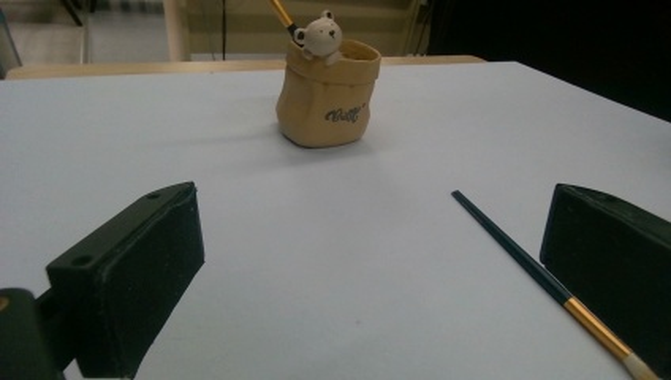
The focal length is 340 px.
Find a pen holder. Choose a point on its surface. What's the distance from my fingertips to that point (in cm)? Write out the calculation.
Where the fingertips would meet: pixel (366, 209), depth ≈ 11.2 cm
Pen holder: pixel (322, 110), depth ≈ 27.4 cm
Forward = object depth − fingertip depth = 27.4 − 11.2 = 16.2 cm
Right of the fingertips ≈ -2.0 cm
Down from the fingertips ≈ -7.0 cm
Distance = √(forward² + right² + down²) = √(16.2² + (-2.0)² + (-7.0)²) = 17.8 cm
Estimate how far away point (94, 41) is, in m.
2.39
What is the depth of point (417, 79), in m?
0.50
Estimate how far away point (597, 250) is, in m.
0.08
